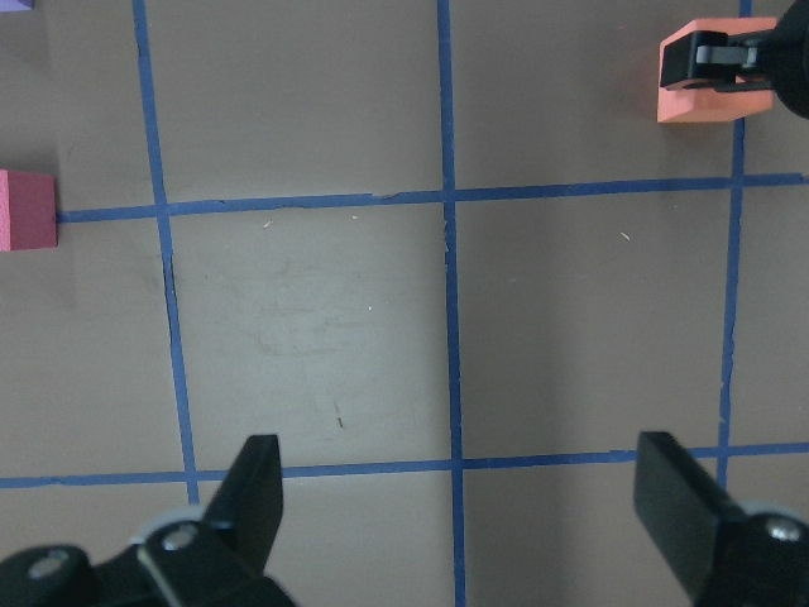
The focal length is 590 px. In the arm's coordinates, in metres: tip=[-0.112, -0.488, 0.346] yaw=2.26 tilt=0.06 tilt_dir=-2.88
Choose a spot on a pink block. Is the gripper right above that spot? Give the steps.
Pink block: pixel (27, 192)
Going straight down, the gripper lands at: (427, 286)
Error right in the image ≈ -0.308 m
Error up in the image ≈ 0.083 m
Image right, in the arm's axes = (cos(yaw), sin(yaw)) = (cos(2.26), sin(2.26)) = (-0.636, 0.772)
Image up, in the arm's axes = (-sin(yaw), cos(yaw)) = (-0.772, -0.636)
Move = error right × image right + error up × image up = -0.308 × (-0.636, 0.772) + 0.083 × (-0.772, -0.636) = (0.132, -0.291) m
Goal = tip + move = (-0.112, -0.488) + (0.132, -0.291) = (0.020, -0.779) m
Length of the move = √(0.132² + (-0.291)²) = 0.320 m
Lined up (within 0.02 m)? 0.320 ≥ 0.02, so no
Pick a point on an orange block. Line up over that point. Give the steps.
Orange block: pixel (687, 104)
Going straight down, the gripper lands at: (427, 286)
Error right in the image ≈ 0.190 m
Error up in the image ≈ 0.136 m
Image right, in the arm's axes = (cos(yaw), sin(yaw)) = (cos(2.26), sin(2.26)) = (-0.636, 0.772)
Image up, in the arm's axes = (-sin(yaw), cos(yaw)) = (-0.772, -0.636)
Move = error right × image right + error up × image up = 0.190 × (-0.636, 0.772) + 0.136 × (-0.772, -0.636) = (-0.226, 0.060) m
Goal = tip + move = (-0.112, -0.488) + (-0.226, 0.060) = (-0.338, -0.428) m
Length of the move = √((-0.226)² + 0.060²) = 0.234 m
Lined up before moving (within 0.02 m)? 0.234 ≥ 0.02, so no
